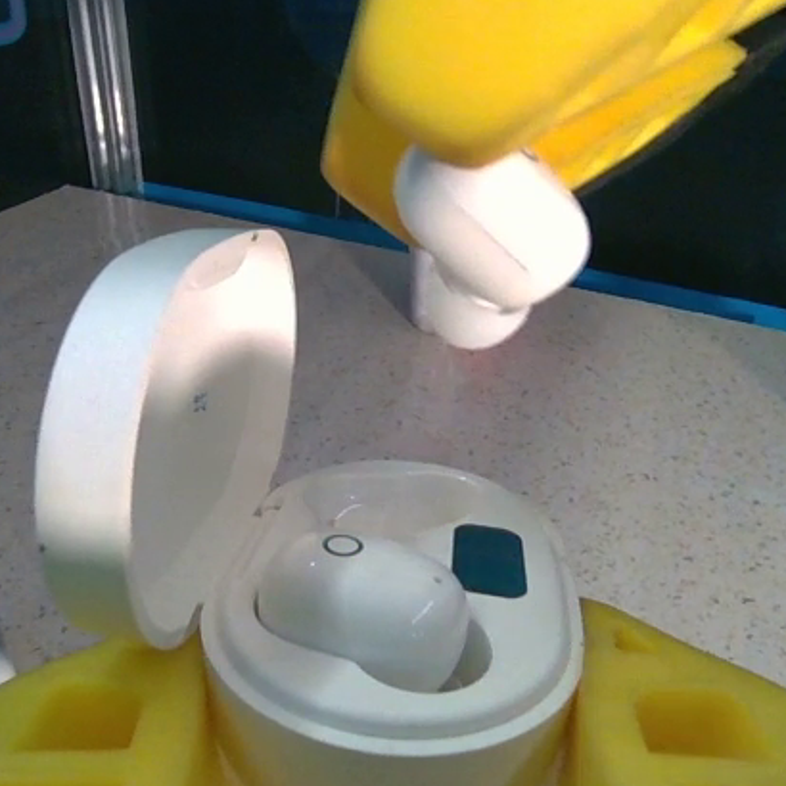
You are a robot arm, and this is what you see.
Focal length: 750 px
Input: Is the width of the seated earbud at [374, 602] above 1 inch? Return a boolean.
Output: False
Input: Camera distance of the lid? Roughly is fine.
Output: Roughly 3 inches.
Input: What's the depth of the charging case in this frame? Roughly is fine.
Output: The charging case sits about 3 inches away.
